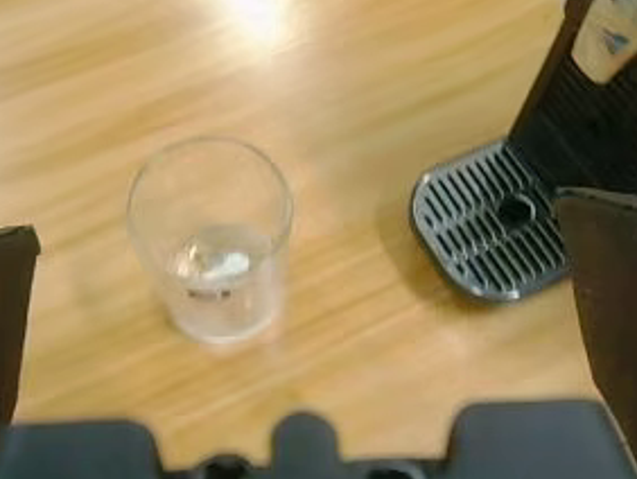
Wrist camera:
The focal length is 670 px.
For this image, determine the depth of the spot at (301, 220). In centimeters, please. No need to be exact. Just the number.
38

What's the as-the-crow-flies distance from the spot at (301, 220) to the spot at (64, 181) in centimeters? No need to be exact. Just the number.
14

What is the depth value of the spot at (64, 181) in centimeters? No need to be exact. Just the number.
38

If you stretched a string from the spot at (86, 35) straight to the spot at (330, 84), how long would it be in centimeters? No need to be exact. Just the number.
16

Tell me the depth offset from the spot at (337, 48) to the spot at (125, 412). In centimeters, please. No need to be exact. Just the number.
-12

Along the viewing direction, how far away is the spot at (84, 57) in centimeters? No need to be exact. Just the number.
42

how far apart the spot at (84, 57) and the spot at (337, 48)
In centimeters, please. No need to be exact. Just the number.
16

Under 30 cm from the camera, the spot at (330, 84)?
no

